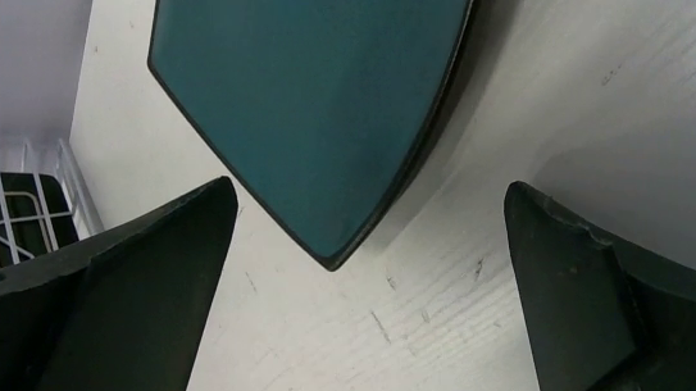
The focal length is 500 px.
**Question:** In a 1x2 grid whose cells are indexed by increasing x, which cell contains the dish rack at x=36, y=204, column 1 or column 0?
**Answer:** Column 0

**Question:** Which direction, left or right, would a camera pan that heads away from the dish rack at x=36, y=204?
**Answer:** Right

